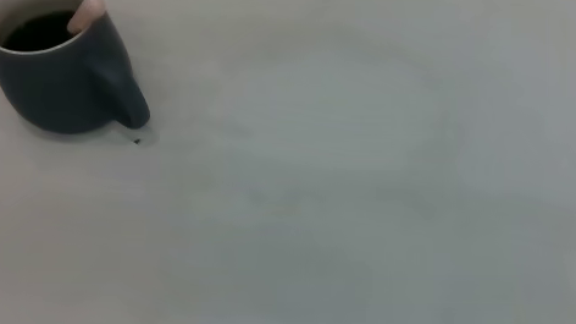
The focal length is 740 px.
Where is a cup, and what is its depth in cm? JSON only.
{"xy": [68, 87], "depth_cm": 55.5}
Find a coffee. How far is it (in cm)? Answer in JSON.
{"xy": [44, 32], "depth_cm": 58.4}
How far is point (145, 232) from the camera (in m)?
0.54
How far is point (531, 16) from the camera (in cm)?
66.1
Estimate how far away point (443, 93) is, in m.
0.61
